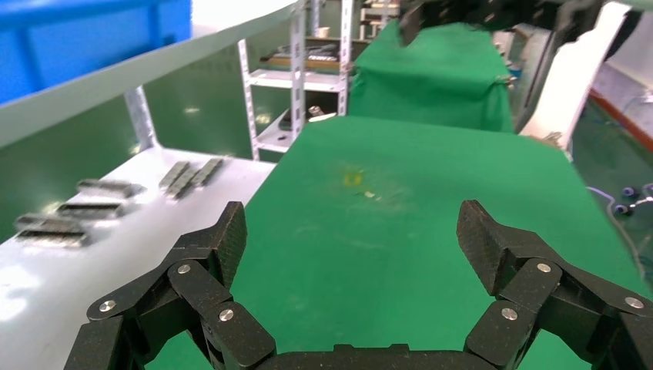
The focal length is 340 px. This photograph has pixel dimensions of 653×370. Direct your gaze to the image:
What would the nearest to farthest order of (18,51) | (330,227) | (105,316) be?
(105,316) < (18,51) < (330,227)

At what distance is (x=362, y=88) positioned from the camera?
124.5 centimetres

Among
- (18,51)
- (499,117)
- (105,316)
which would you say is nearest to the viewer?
(105,316)

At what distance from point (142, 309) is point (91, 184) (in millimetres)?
759

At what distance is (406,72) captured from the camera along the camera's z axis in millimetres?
1184

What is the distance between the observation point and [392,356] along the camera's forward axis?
7.1 cm

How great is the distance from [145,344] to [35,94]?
230mm

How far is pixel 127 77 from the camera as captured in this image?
28.8cm

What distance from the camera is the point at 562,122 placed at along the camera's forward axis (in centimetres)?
154.5

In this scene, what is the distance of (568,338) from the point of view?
0.101 meters

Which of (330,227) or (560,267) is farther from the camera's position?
(330,227)

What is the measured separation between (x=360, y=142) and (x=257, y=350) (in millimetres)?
677

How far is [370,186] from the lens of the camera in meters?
0.603

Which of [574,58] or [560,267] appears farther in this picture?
[574,58]

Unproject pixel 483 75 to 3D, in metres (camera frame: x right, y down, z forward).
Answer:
(0.537, -0.390, 1.149)

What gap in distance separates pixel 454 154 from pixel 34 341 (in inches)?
29.68

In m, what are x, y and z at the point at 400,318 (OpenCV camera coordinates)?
(0.086, 0.154, 0.398)

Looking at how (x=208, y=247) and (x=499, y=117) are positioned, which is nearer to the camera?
(x=208, y=247)

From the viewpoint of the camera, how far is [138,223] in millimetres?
635

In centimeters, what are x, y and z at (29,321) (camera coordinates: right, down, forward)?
(-41.3, 18.4, 46.1)

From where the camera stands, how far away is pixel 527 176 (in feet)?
2.095

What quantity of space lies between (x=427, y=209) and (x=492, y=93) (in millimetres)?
808

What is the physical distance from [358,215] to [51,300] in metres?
0.475
